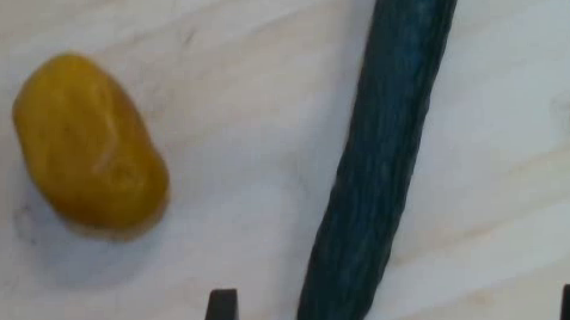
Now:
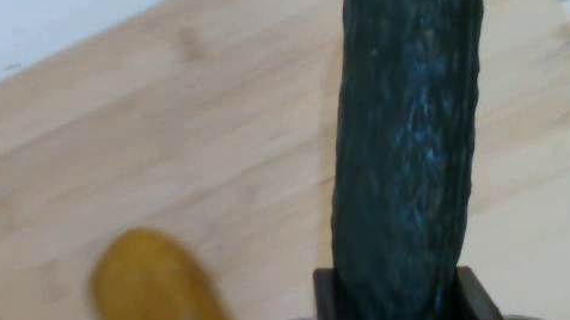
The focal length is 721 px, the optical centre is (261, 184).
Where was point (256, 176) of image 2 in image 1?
[195, 21]
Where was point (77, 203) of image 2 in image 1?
[10, 44]
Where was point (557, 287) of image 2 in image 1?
[482, 126]
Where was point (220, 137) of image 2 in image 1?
out of view
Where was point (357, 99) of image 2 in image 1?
moved
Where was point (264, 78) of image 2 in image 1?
out of view
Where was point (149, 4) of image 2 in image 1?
out of view
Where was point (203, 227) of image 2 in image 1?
[139, 69]
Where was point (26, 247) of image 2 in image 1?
out of view
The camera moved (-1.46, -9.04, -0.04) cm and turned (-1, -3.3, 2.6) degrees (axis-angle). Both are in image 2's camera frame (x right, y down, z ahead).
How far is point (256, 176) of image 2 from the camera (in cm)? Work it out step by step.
Match in image 1: (195, 21)
Lens distortion: small
Corrected for the turn = (195, 21) rotated by (1, 3.3, -2.6) degrees = (229, 11)
Disparity in y = 11 − 176 = -165 px
Pixels from centre = 11 − 184 = -173 px
Depth = (focal length × move down − pixels from centre × move ahead) / disparity = (721 × (-9.04) − (-173) × (-0.04)) / (-165) = (-6517.84 − 6.92) / (-165) = -6524.76 / (-165) = 39.5 cm
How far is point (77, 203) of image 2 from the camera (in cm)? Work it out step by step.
Match in image 1: (10, 44)
Lens distortion: small
Corrected for the turn = (10, 44) rotated by (1, 3.3, -2.6) degrees = (49, 44)
Disparity in y = 44 − 203 = -159 px
Pixels from centre = 44 − 184 = -140 px
Depth = (focal length × move down − pixels from centre × move ahead) / disparity = (721 × (-9.04) − (-140) × (-0.04)) / (-159) = (-6517.84 − 5.6) / (-159) = -6523.44 / (-159) = 41.0 cm
